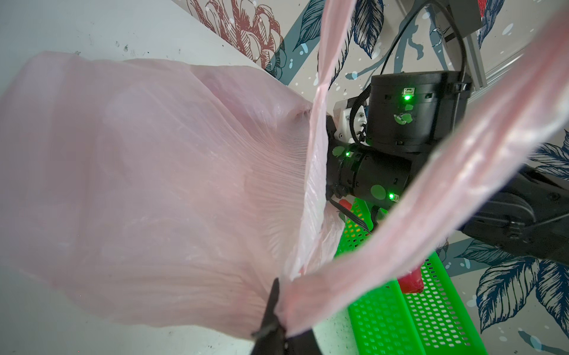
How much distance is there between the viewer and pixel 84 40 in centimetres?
24.1

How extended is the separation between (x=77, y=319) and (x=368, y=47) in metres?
0.737

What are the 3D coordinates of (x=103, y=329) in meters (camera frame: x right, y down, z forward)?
(-0.126, 0.103, 0.140)

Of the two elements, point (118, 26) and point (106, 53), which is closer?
point (106, 53)

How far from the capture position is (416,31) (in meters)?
0.570

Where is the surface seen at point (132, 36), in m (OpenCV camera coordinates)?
(-0.224, -0.190, 0.295)

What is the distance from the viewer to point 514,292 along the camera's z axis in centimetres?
55.4

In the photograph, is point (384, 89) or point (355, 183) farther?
point (355, 183)

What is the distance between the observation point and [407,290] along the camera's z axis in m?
0.335

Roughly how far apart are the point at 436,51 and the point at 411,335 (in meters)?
0.741

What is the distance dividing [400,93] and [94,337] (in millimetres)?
276

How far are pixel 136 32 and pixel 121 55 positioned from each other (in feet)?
0.219

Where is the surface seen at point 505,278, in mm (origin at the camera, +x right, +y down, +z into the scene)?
(638, 283, 571)

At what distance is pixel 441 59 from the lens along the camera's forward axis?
647mm

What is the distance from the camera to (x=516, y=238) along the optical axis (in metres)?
0.147

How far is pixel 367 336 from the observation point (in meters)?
0.273

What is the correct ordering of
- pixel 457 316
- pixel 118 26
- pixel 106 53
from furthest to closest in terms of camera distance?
pixel 457 316
pixel 118 26
pixel 106 53

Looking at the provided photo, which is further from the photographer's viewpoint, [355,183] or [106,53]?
[106,53]

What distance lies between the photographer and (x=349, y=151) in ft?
0.711

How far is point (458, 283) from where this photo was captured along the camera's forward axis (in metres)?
0.648

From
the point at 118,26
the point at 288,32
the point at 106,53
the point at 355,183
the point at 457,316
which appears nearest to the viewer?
the point at 355,183

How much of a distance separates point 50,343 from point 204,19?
54.6 centimetres

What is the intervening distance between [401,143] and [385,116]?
0.025 meters
